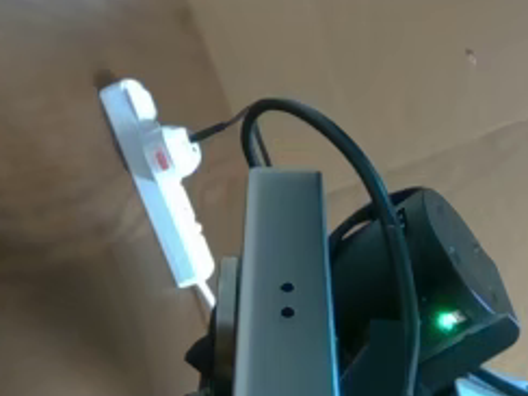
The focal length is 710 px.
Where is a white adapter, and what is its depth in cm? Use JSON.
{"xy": [161, 152], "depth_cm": 66.9}
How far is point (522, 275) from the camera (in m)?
1.016
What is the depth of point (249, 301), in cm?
9.4
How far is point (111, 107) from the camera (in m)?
0.681
